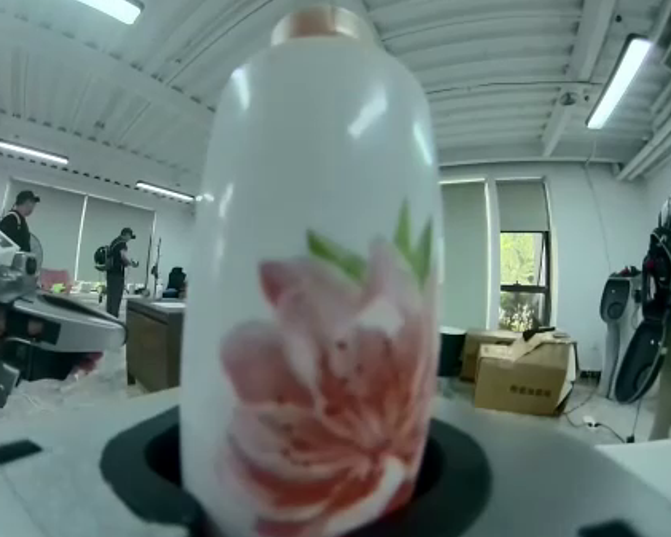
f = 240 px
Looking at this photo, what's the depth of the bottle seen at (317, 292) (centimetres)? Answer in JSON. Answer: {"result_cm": 7.4}
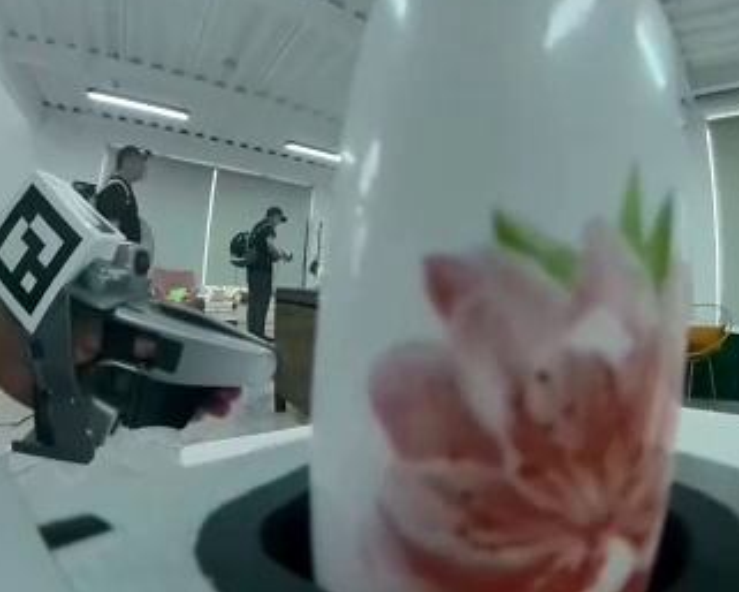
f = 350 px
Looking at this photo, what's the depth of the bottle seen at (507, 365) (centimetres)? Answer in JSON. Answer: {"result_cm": 5.2}
